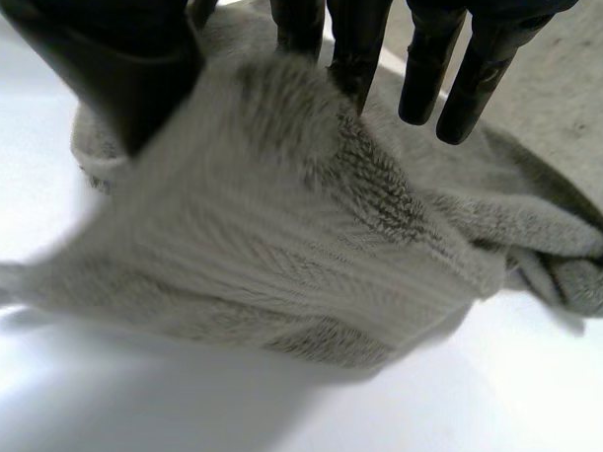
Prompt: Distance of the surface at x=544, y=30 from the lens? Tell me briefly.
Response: 58.3cm from the camera.

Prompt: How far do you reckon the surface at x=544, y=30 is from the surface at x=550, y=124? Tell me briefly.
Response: Around 14.2cm, point to point.

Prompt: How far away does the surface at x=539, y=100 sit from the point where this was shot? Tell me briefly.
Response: Looks like 60.9cm.

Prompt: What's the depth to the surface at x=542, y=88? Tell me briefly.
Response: About 60.2cm.

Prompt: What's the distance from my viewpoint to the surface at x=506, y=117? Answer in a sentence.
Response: The surface at x=506, y=117 sits about 64.5cm away.

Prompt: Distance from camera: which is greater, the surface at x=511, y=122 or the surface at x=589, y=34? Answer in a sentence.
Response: It would be the surface at x=511, y=122.

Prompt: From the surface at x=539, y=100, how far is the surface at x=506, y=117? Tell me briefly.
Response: Around 5.2cm.

